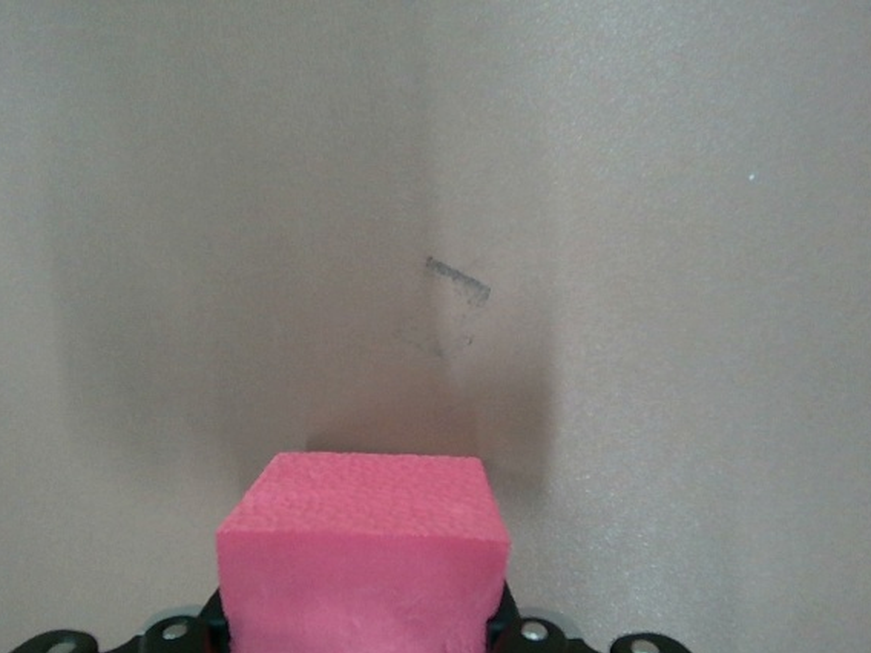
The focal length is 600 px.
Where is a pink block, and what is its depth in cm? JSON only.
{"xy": [362, 563], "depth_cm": 11.8}
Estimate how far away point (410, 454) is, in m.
0.175
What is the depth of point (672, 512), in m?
0.168
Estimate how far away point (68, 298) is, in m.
0.180
